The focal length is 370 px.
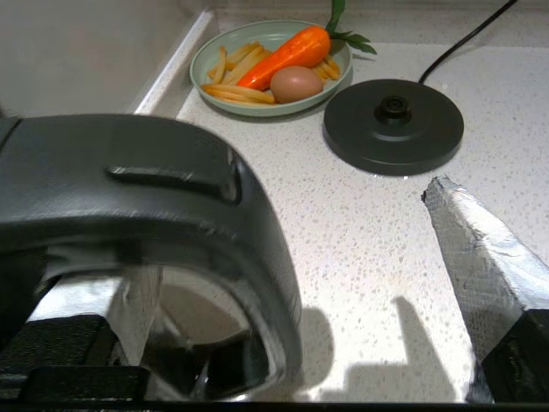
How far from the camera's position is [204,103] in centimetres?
45.5

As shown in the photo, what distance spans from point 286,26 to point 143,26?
0.205m

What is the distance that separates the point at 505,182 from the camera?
1.155 ft

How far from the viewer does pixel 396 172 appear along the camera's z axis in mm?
363

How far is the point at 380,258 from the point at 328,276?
4.7 cm

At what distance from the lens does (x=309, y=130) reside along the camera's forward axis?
414 mm

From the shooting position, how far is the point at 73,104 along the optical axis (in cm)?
30.5

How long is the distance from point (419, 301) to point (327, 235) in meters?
0.091

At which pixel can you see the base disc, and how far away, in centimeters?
[394,126], 38.1 centimeters

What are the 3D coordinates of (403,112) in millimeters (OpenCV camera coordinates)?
(129, -94, 380)

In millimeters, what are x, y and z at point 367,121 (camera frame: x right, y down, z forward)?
(95, -87, 390)

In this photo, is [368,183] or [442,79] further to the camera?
[442,79]

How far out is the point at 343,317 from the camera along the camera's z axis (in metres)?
0.282

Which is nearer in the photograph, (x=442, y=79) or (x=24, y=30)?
(x=24, y=30)

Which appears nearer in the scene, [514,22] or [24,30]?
[24,30]

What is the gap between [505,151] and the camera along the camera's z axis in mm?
375

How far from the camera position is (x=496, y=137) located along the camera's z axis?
1.277 ft

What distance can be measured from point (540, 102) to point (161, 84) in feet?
1.377
